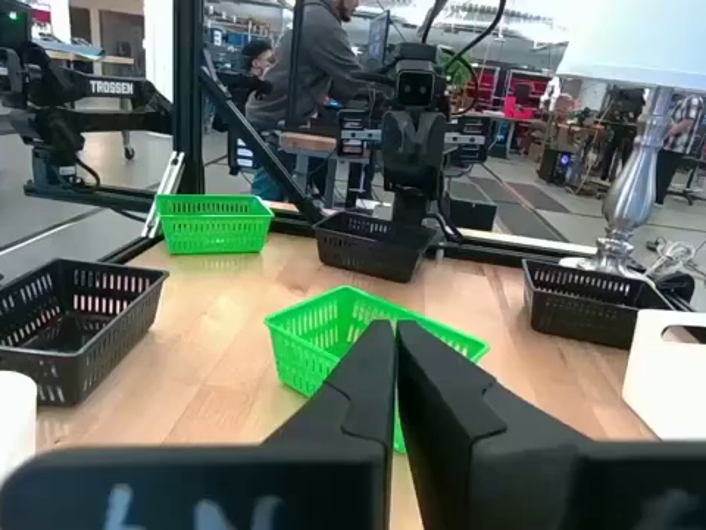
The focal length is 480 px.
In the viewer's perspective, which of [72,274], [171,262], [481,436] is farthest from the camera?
[171,262]

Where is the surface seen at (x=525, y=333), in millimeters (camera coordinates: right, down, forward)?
(202, 80, 556)

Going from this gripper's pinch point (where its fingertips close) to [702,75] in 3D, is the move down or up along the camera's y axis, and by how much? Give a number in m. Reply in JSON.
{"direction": "up", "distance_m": 0.207}

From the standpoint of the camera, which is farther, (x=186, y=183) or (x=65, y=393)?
(x=186, y=183)

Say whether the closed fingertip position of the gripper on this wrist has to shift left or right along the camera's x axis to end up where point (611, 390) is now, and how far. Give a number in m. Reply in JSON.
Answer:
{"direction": "right", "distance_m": 0.235}

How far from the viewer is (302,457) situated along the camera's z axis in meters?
0.04

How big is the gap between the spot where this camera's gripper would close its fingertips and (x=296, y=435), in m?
0.05

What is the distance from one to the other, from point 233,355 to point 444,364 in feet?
1.29

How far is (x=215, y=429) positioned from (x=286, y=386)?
78mm

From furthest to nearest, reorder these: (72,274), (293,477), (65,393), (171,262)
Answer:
(171,262) > (72,274) > (65,393) > (293,477)

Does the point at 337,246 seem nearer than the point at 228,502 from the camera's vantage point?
No

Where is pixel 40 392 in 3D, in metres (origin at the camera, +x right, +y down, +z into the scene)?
(-0.229, 0.093, 0.350)

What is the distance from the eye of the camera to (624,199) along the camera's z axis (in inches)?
24.42

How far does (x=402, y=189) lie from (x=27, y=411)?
1.981 feet

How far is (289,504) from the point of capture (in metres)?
0.04

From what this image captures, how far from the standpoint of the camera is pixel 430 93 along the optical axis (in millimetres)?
564

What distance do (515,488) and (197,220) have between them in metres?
0.69

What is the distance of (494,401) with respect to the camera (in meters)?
0.07

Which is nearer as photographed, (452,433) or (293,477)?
(293,477)

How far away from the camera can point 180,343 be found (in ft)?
1.51

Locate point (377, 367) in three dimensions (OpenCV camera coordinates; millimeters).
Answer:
(4, 17, 80)

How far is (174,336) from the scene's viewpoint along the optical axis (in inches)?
18.57

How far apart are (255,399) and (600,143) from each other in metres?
4.50

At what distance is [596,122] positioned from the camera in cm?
409.6

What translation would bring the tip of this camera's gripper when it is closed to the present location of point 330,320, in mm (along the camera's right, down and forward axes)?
(-34, 35, 357)

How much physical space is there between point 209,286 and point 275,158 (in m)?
0.30

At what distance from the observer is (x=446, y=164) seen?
0.71m
